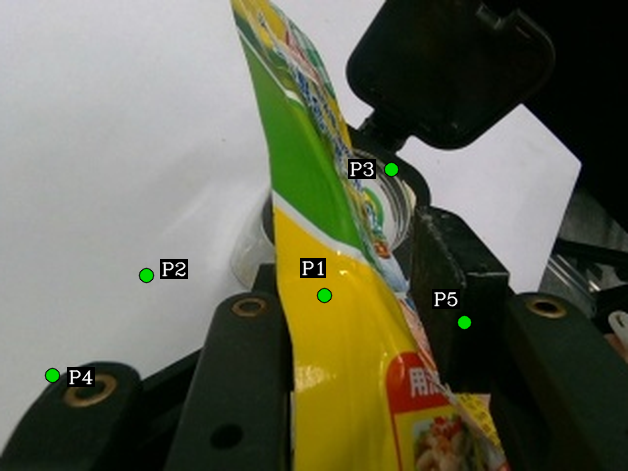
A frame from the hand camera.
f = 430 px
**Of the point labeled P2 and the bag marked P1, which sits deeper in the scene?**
the point labeled P2

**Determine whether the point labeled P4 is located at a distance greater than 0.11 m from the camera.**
yes

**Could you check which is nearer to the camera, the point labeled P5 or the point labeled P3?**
the point labeled P5

